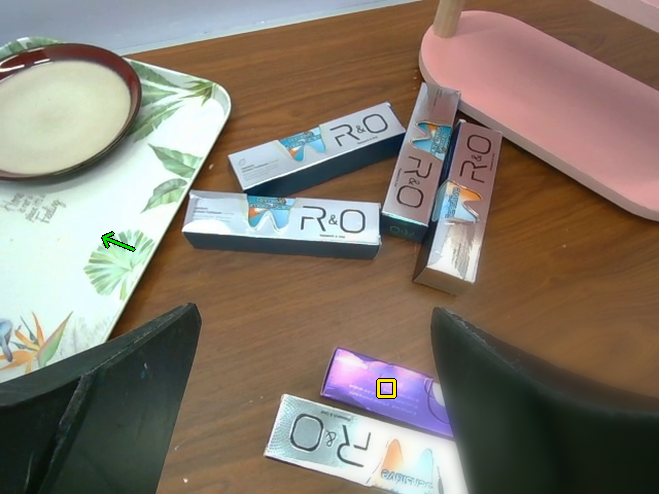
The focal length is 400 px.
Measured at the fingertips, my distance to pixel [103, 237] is 0.340 metres.
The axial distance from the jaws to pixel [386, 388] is 0.048 metres.
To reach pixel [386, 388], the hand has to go right.
